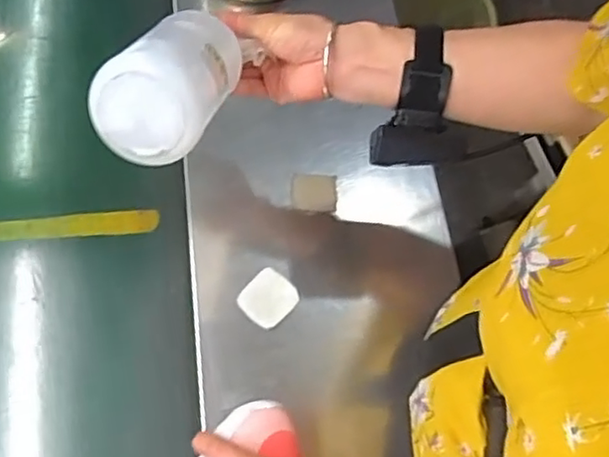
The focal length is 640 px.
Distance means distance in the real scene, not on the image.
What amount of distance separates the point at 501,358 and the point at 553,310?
46 mm

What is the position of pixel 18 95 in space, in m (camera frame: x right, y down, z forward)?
(-0.345, -0.161, 0.736)

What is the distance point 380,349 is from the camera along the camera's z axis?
77.9 centimetres

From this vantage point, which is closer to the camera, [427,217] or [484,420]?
[484,420]

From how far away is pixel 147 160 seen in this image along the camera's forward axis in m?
0.410

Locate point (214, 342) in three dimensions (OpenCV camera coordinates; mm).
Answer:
(-86, 107, 609)

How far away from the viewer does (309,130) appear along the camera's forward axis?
72.5 cm

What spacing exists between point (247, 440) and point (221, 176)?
0.315m

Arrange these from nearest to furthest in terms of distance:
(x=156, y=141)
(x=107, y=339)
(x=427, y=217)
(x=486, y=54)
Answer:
(x=156, y=141) < (x=486, y=54) < (x=107, y=339) < (x=427, y=217)

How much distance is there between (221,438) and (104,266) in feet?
0.810

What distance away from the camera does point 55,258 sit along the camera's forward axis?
65.7cm

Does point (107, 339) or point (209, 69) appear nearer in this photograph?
point (209, 69)

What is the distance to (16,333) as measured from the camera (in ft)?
2.053

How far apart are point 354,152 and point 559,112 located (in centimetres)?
27.3

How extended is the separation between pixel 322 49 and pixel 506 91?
0.141m

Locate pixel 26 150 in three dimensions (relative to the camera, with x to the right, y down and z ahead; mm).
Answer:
(-325, -91, 715)

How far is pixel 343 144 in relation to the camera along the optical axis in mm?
734

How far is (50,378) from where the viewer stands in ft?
1.983

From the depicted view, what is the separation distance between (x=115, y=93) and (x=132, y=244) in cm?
31.8

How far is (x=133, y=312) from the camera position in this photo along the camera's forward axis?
2.108 ft

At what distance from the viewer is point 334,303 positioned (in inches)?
25.25

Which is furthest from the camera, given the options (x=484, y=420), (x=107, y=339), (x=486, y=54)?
(x=107, y=339)

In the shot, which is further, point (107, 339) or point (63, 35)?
point (63, 35)
